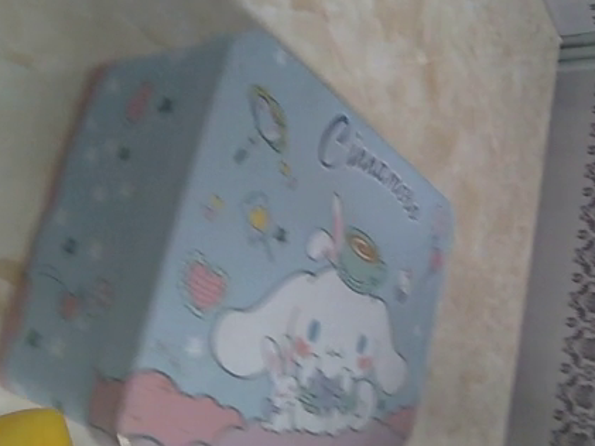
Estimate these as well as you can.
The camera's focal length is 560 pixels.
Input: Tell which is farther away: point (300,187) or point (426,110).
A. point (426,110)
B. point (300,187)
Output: A.
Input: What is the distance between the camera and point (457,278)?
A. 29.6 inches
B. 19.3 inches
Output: B.
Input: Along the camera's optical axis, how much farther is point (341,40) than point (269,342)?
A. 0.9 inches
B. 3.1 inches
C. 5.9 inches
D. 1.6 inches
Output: C.
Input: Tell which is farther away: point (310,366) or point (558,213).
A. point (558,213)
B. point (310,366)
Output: A.
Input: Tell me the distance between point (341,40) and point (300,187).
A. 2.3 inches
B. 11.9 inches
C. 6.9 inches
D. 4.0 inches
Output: C.
